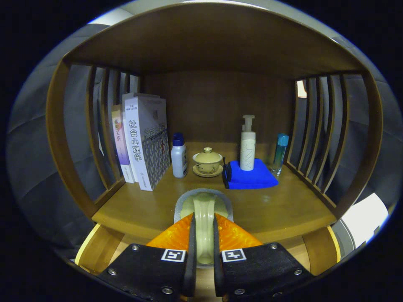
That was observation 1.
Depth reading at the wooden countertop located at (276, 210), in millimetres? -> 231 mm or so.
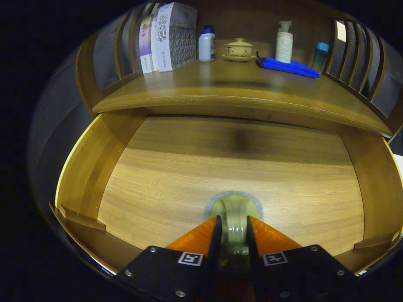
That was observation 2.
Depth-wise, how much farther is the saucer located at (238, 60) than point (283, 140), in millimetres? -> About 47 mm.
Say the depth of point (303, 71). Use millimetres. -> The camera is 202 mm from point (303, 71).
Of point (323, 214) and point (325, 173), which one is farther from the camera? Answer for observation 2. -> I think point (325, 173).
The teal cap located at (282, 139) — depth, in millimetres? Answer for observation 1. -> The camera is 341 mm from the teal cap located at (282, 139).
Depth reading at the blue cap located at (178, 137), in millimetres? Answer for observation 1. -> 346 mm.
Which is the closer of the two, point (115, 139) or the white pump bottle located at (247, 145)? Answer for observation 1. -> Point (115, 139).
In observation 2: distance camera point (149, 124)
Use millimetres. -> That's 302 mm.
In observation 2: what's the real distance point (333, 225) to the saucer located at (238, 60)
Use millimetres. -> That's roughly 418 mm.
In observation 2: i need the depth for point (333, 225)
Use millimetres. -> About 103 mm.
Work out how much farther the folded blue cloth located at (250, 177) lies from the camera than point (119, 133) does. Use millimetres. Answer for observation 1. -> 53 mm.
